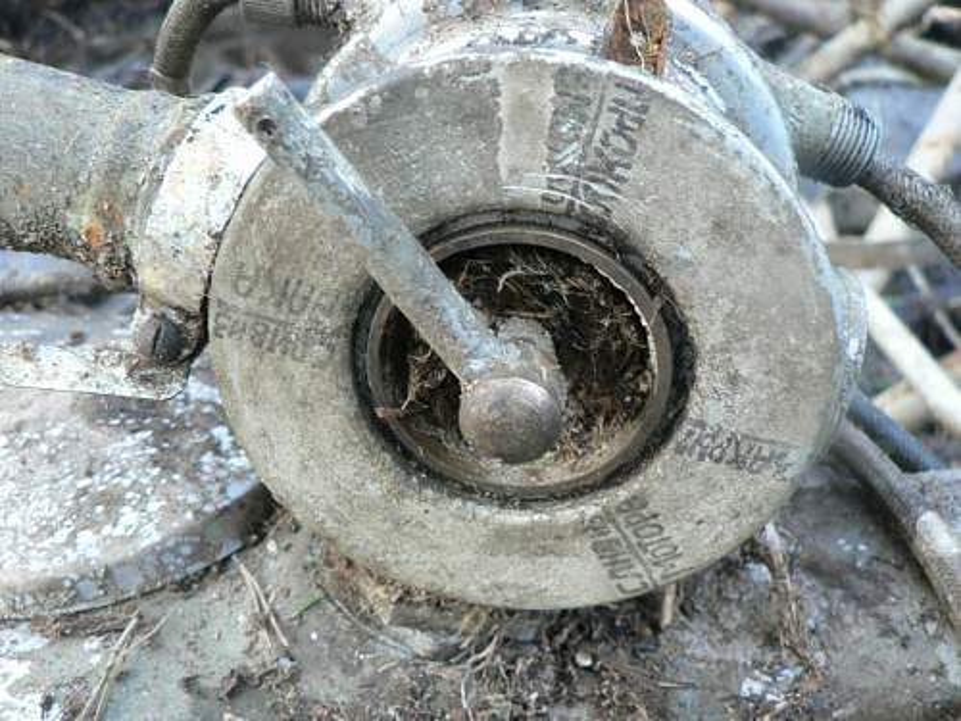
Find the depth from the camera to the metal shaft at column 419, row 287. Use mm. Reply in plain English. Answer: The metal shaft at column 419, row 287 sits 367 mm from the camera.
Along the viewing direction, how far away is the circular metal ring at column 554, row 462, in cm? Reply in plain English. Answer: The camera is separated from the circular metal ring at column 554, row 462 by 41.9 cm.
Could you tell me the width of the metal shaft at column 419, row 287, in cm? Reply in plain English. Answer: The real width of the metal shaft at column 419, row 287 is roughly 1.1 cm.
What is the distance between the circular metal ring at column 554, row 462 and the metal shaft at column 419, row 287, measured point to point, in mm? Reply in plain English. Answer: Measured in 3D, the distance from the circular metal ring at column 554, row 462 to the metal shaft at column 419, row 287 is 71 mm.
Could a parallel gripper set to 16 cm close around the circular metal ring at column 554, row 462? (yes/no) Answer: yes
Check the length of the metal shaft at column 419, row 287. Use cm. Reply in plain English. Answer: Taking its longest dimension, the metal shaft at column 419, row 287 measures about 9.6 cm.
